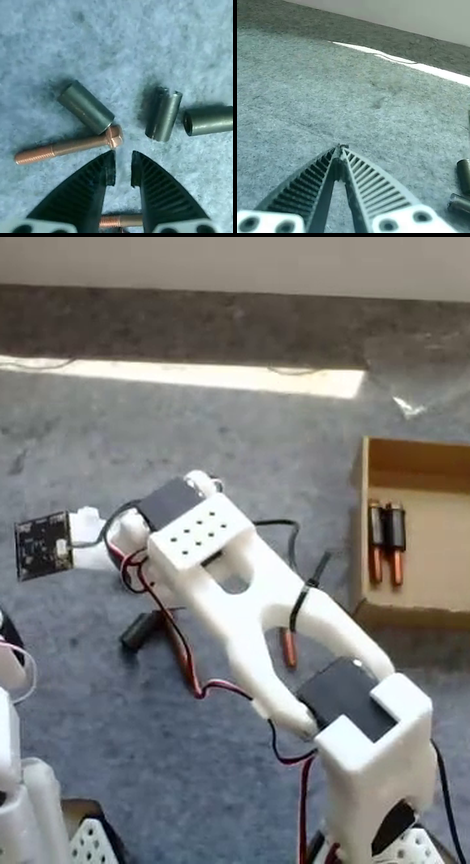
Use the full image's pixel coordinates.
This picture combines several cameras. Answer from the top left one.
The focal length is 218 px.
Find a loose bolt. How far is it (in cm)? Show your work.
Position in the image: (69, 145)
Edges: (17, 163), (122, 133)
Apparent size = √((122 − 17)² + (163 − 133)²) = 109 px
True size ≈ 7.4 cm
Distance from the camera = focal length × true size ÷ apparent size = 218 × 7.4 ÷ 109 = 14.8 cm
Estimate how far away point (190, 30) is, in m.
0.140
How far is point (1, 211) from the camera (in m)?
0.166
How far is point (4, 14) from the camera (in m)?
0.123
